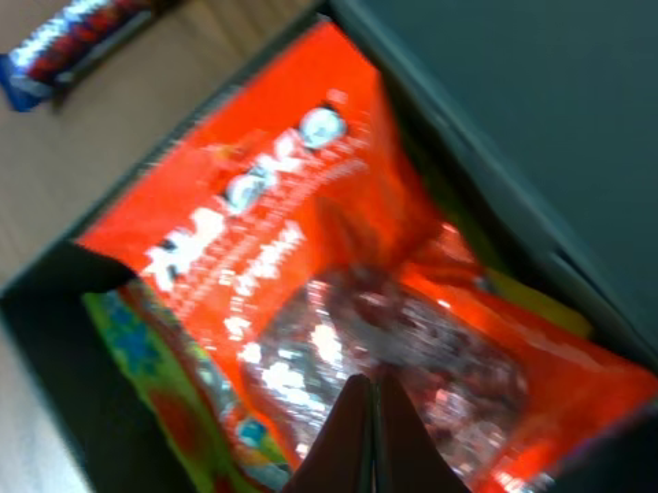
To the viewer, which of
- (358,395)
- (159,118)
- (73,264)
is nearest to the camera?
(358,395)

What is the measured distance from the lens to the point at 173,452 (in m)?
0.206

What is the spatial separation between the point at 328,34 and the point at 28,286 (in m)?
0.158

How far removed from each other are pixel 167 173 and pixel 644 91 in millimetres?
171

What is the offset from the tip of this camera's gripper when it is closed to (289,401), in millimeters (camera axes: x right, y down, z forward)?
(-20, 13, 44)

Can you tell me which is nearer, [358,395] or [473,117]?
[358,395]

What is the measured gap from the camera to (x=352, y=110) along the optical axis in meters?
0.149

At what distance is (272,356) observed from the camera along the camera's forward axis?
14.3 centimetres

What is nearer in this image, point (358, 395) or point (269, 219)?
point (358, 395)

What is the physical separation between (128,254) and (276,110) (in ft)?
0.249

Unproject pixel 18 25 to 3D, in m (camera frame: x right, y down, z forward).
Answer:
(-0.200, -0.144, 0.303)

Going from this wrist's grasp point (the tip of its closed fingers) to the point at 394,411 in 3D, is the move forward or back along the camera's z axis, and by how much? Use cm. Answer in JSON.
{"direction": "back", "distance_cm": 2.2}

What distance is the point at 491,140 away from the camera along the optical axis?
13.3 cm

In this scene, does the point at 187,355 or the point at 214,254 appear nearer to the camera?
the point at 214,254

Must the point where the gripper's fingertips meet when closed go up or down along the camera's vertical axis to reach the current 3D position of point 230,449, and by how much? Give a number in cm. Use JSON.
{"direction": "down", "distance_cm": 5.9}

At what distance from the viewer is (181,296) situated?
0.528 feet

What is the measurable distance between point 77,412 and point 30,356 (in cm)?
2.8

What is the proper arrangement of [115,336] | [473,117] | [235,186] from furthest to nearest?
1. [115,336]
2. [235,186]
3. [473,117]

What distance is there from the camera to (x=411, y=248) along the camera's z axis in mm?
145

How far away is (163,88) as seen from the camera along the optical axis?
26.7 centimetres

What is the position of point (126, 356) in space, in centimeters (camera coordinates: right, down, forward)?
(-9.5, 5.2, 21.9)

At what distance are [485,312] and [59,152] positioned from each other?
0.903ft

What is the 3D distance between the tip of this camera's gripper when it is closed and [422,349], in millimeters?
41

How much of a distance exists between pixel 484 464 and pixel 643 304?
0.064 meters

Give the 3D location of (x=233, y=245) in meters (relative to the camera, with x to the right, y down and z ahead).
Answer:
(-0.032, 0.000, 0.155)

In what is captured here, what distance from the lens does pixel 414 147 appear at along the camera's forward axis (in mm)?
212

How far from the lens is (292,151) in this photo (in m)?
0.151
